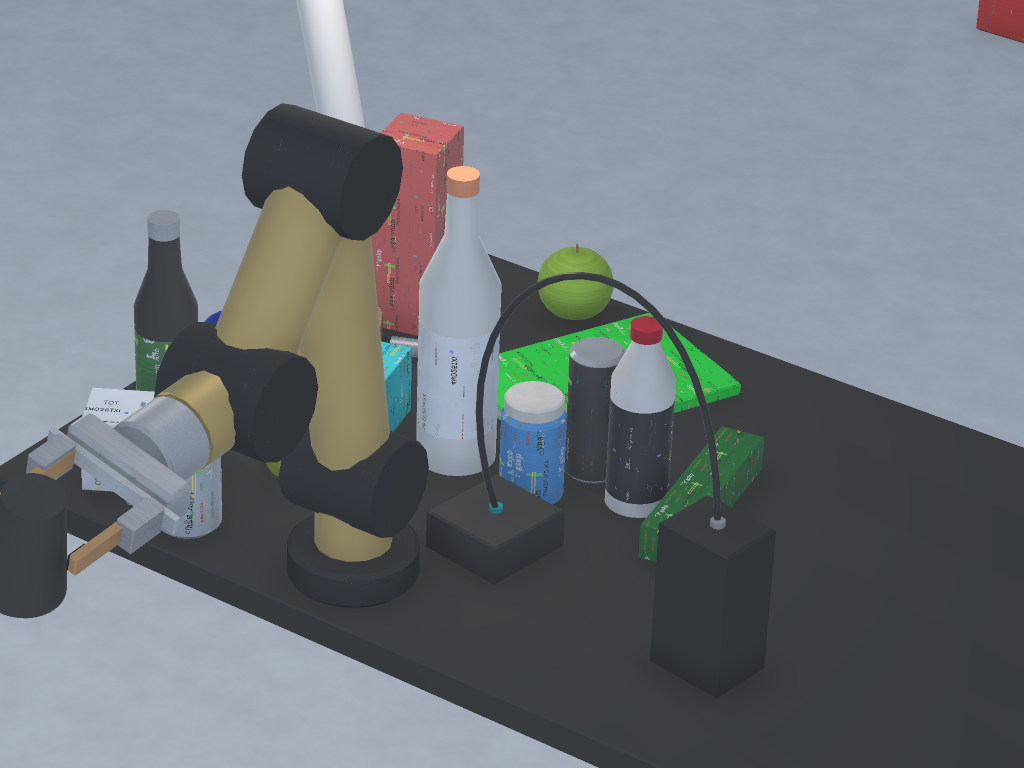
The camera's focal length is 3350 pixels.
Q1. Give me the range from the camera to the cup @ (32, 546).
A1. 2.53 m

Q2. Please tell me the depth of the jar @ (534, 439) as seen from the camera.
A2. 3.07 m

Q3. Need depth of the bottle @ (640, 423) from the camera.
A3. 3.05 m

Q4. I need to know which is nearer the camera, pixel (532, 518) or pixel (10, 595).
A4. Pixel (10, 595)

